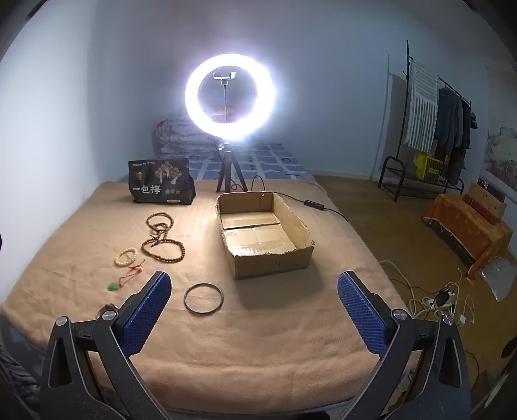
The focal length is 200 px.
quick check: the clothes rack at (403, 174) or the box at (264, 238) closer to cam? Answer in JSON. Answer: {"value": "box"}
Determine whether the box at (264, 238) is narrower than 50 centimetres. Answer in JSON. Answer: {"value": true}
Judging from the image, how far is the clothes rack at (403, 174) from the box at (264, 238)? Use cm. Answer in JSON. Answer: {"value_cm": 170.8}
